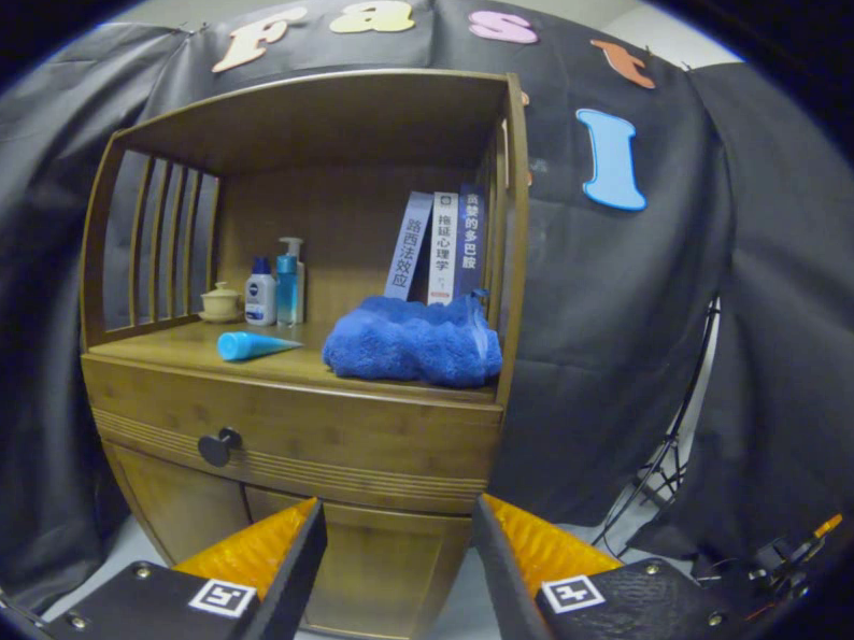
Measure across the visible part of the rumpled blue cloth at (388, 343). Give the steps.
True size ~ 16.1 cm
Endpoints: (324, 347), (498, 338)
Apparent size = sqrt((498 - 324)**2 + (347 - 338)**2) = 174 px
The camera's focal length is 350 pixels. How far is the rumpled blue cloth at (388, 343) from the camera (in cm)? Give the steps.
Distance from the camera = focal length * true size / apparent size = 350 * 16.1 / 174 = 32.4 cm
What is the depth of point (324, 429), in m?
0.33
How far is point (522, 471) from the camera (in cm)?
80.5
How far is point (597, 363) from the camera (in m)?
0.68
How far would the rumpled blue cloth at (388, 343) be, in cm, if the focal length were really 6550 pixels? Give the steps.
Distance from the camera = focal length * true size / apparent size = 6550 * 16.1 / 174 = 606.1 cm
